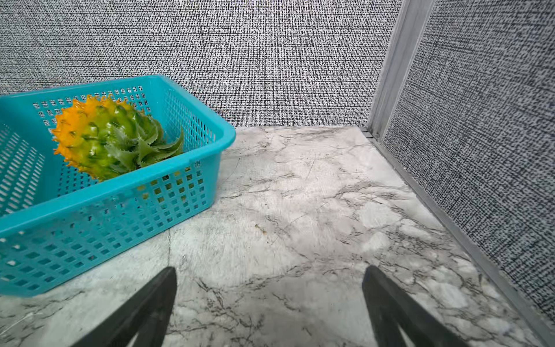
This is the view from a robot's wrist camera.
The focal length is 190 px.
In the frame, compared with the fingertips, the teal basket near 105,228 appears higher.
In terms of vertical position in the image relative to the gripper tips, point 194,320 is further down.
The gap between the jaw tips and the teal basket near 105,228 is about 17.7 centimeters.
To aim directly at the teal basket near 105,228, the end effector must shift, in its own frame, down.
